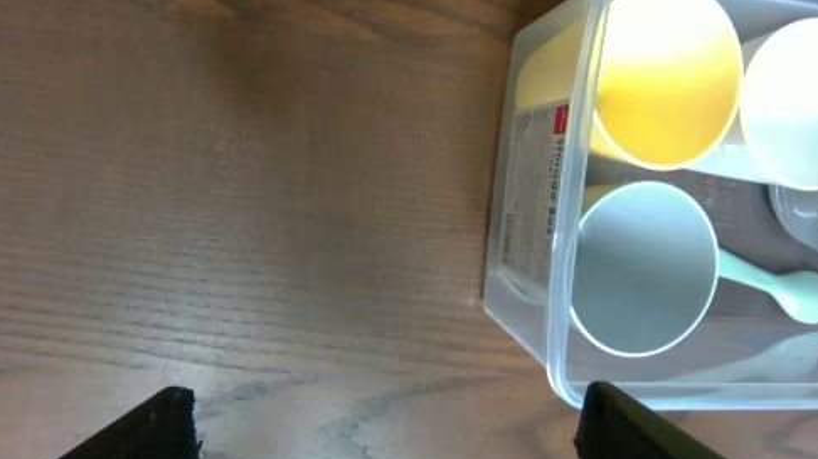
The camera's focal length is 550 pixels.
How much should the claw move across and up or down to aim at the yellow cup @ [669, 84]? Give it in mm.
134 mm to the right and 21 mm up
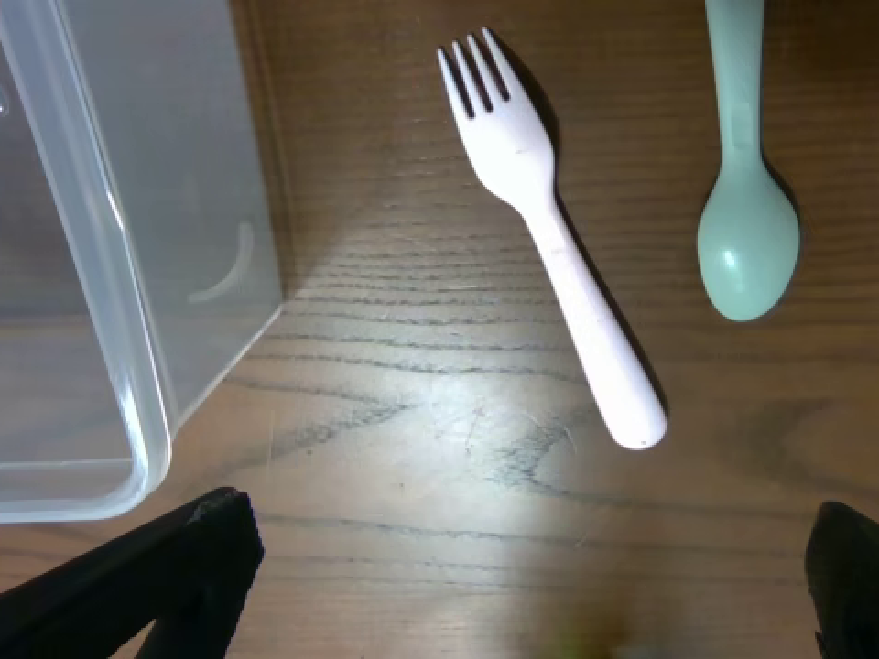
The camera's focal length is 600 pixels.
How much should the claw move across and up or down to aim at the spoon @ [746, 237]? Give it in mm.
72 mm to the right and 17 mm up
